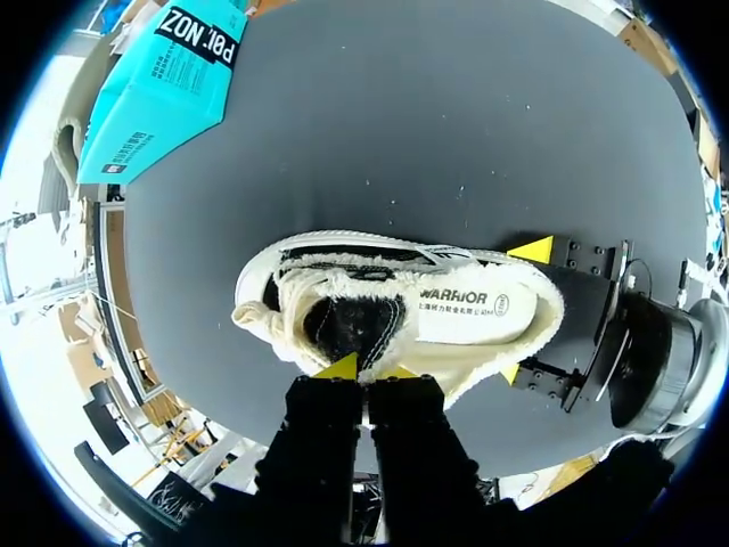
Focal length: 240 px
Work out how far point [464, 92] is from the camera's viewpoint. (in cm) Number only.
15.8
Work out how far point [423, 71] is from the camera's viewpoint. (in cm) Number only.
16.3
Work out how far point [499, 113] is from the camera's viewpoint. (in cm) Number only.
15.4
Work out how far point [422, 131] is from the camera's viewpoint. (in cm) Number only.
17.5
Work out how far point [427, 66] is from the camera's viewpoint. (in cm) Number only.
16.1
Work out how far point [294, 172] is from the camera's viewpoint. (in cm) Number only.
20.6
